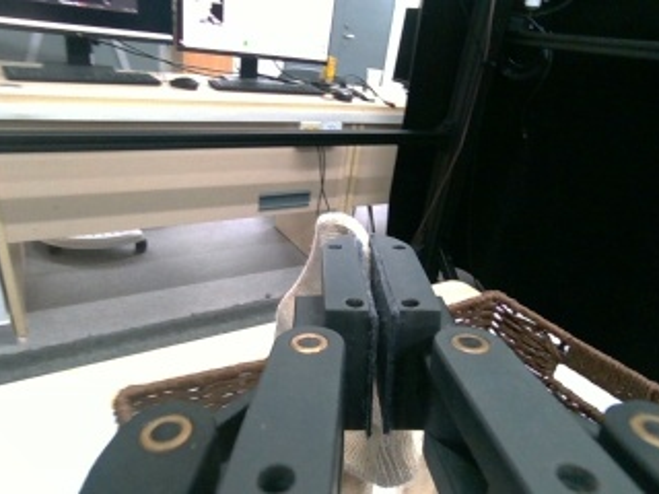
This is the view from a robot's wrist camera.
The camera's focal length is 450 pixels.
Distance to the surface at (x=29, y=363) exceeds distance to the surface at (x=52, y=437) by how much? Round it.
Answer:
about 0.9 m
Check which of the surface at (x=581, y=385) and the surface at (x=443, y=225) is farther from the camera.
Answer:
the surface at (x=443, y=225)
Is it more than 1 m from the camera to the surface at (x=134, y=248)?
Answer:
yes
